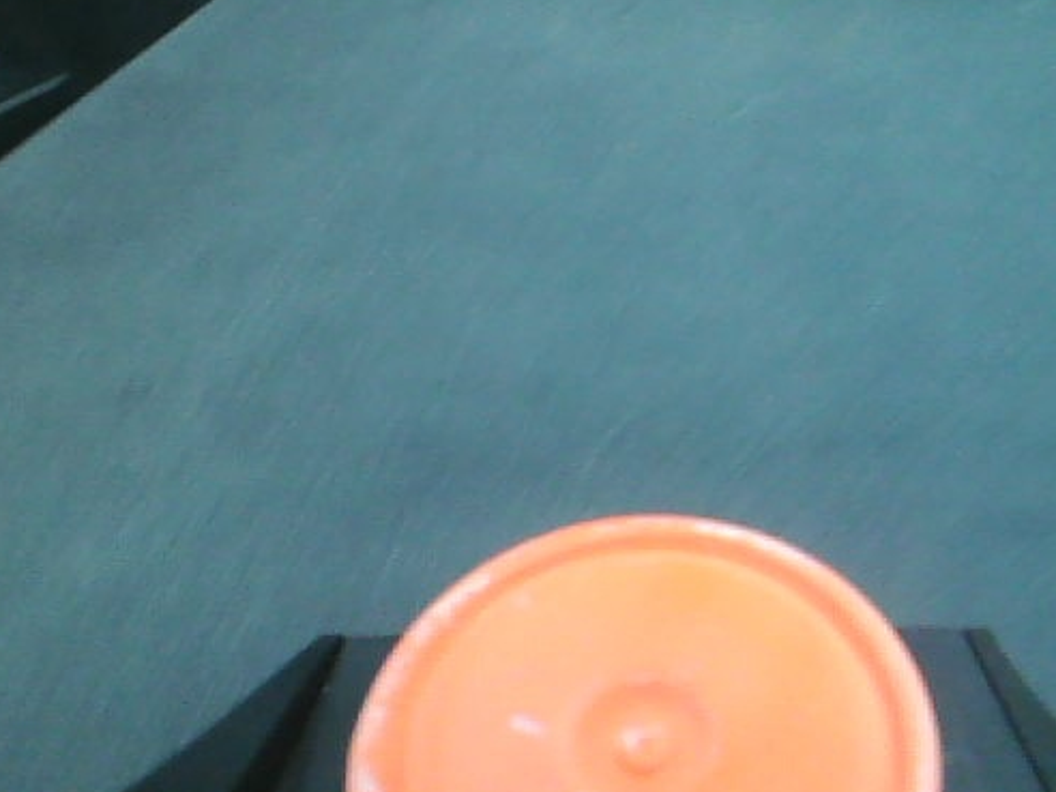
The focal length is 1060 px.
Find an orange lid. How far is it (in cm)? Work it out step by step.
Position in the image: (649, 741)
Endpoints: (355, 739), (936, 739)
Apparent size = 936 - 355 = 581 px
Actual size ≈ 4.6 cm
Depth = focal length × actual size / apparent size = 1060 × 4.6 / 581 = 8.4 cm
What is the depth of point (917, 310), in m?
0.34
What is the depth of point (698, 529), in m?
0.10
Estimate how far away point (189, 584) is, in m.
0.25
